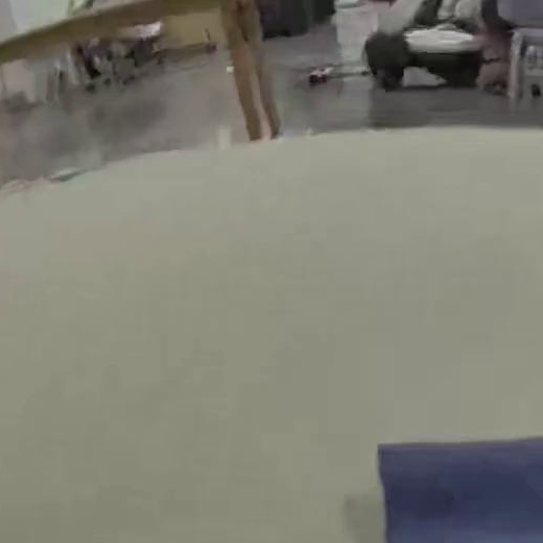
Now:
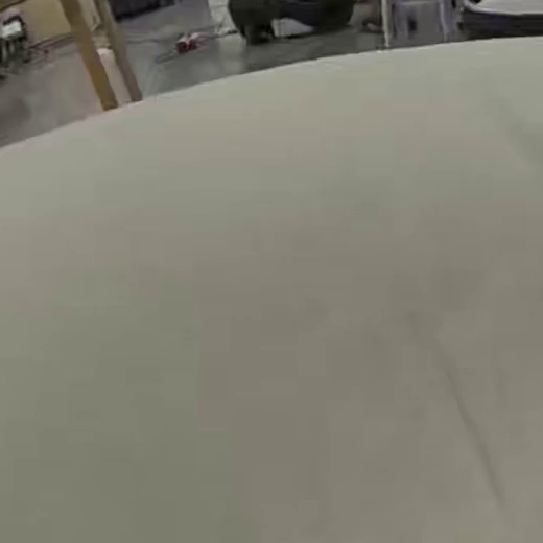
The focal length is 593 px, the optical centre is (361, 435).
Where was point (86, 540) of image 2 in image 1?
[300, 472]
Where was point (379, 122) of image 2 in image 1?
[522, 199]
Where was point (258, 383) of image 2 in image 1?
[434, 387]
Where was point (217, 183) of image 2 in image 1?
[387, 227]
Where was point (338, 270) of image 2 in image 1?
[493, 317]
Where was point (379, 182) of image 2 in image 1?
[524, 252]
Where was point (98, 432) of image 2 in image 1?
[306, 401]
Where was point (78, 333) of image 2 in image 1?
[279, 325]
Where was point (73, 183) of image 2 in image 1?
[251, 199]
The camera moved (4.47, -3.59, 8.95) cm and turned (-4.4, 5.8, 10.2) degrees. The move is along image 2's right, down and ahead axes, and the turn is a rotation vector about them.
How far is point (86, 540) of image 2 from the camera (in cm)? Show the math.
In image 1: (300, 472)
Lens distortion: too large to triangulate
Depth ≈ 20.7 cm
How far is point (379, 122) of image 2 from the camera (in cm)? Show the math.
In image 1: (522, 199)
Lens distortion: too large to triangulate
Depth ≈ 46.7 cm
